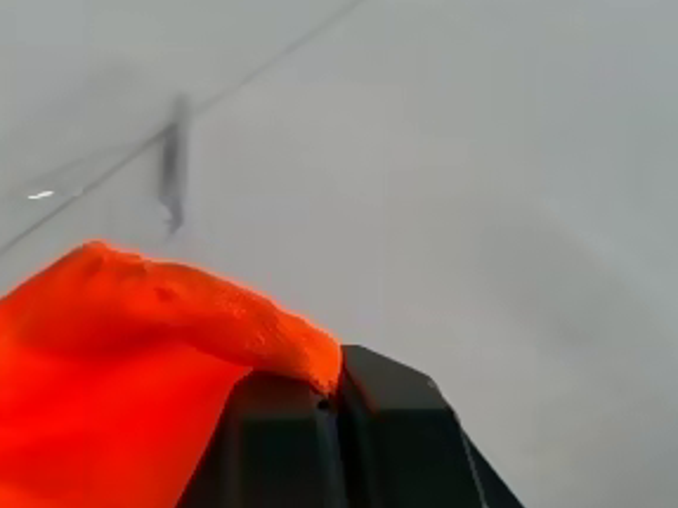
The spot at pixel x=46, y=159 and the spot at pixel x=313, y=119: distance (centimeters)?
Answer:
approximately 8.2 cm
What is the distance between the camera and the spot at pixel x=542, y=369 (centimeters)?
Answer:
approximately 23.8 cm
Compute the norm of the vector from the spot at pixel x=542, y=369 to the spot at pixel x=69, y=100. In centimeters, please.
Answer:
approximately 15.0 cm
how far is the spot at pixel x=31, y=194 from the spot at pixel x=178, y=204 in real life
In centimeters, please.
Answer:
approximately 3.8 cm
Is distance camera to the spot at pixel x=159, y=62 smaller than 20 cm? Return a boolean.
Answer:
false
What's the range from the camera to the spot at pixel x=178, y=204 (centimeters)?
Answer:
approximately 24.8 cm
